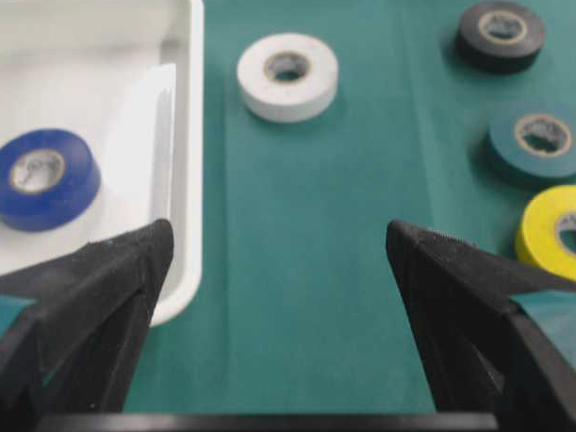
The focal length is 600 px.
Tell me how far into the scene the surface at (256, 314) sits, measured from the camera. (in inches) Round it. Digits only. 14
depth from camera for the surface at (100, 165)
(in inches) Round it. Digits only. 17
What's the camera's distance to the surface at (544, 411)? (in inches) Round it. Digits only. 3
